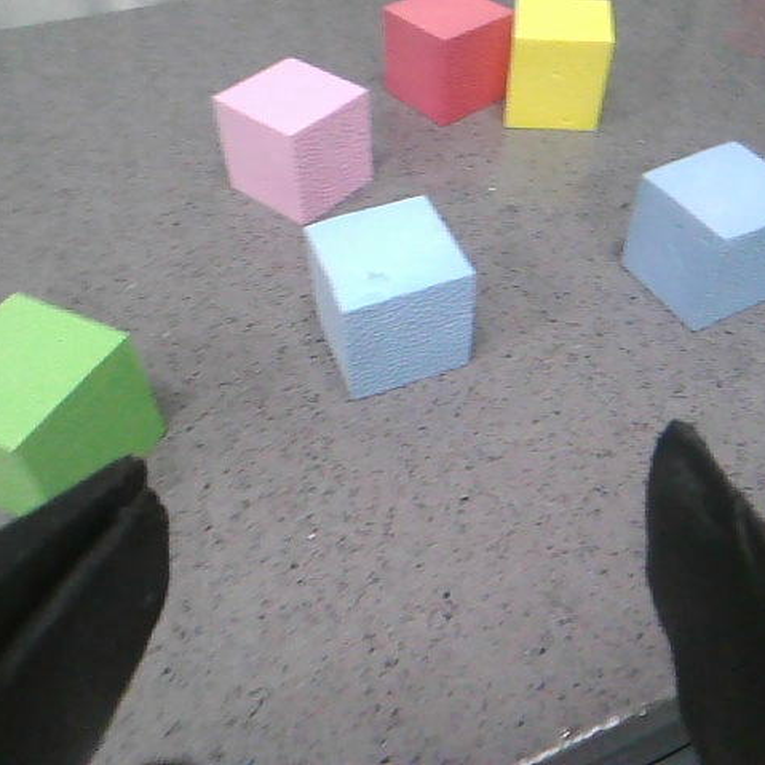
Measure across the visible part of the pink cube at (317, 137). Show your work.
True size ~ 8.6 cm
Endpoints: (224, 154), (369, 128)
Apparent size = sqrt((369 - 224)**2 + (154 - 128)**2) = 147 px
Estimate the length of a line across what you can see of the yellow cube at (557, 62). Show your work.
True size ~ 6.0 cm
Endpoints: (512, 58), (609, 67)
Apparent size = sqrt((609 - 512)**2 + (67 - 58)**2) = 97 px
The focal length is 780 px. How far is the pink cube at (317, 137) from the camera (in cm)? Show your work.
Depth = focal length * true size / apparent size = 780 * 8.6 / 147 = 45.6 cm
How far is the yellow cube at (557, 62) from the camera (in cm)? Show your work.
Depth = focal length * true size / apparent size = 780 * 6.0 / 97 = 48.2 cm
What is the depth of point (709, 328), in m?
0.391
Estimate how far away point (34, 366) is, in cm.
29.9
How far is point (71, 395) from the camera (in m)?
0.291
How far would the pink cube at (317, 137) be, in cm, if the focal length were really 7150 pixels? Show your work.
Depth = focal length * true size / apparent size = 7150 * 8.6 / 147 = 418.3 cm
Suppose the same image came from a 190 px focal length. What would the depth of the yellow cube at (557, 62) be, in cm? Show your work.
Depth = focal length * true size / apparent size = 190 * 6.0 / 97 = 11.8 cm
